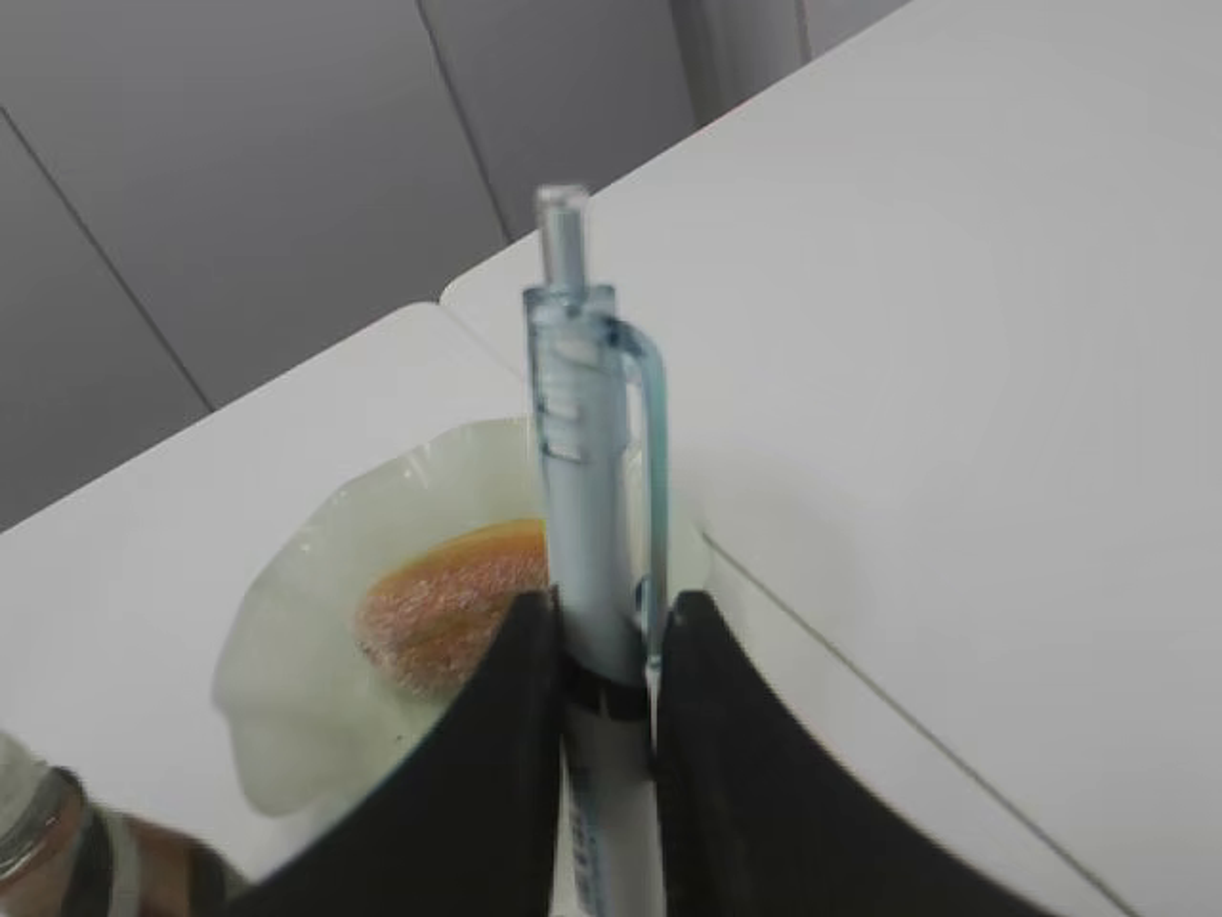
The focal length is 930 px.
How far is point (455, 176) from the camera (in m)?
1.159
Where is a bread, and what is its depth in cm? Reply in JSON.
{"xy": [430, 616], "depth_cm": 39.6}
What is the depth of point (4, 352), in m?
0.994
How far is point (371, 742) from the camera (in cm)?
42.4
